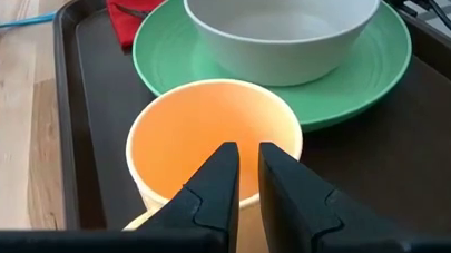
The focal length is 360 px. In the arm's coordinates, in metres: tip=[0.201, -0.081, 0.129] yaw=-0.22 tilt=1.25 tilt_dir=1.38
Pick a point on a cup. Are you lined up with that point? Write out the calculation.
Cup: pixel (194, 140)
Spot straight below the gripper: below the picture
Offset right in the picture ≈ -0.033 m
Offset up in the picture ≈ 0.085 m
Picture right, in the arm's axes = (cos(yaw), sin(yaw)) = (cos(-0.22), sin(-0.22)) = (0.976, -0.218)
Picture up, in the arm's axes = (-sin(yaw), cos(yaw)) = (0.218, 0.976)
Move = offset right * picture right + offset up * picture up = -0.033 * (0.976, -0.218) + 0.085 * (0.218, 0.976) = (-0.014, 0.090) m
Goal = tip + move = (0.201, -0.081) + (-0.014, 0.090) = (0.187, 0.009) m
Length of the move = sqrt((-0.014)^2 + 0.090^2) = 0.091 m
Lined up (within 0.02 m)? 0.091 >= 0.02, so no
